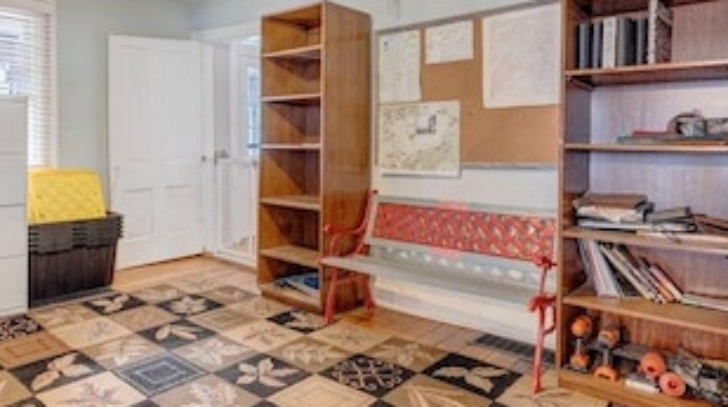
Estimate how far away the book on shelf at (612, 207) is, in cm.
229.3
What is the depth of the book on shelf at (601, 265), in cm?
241.2
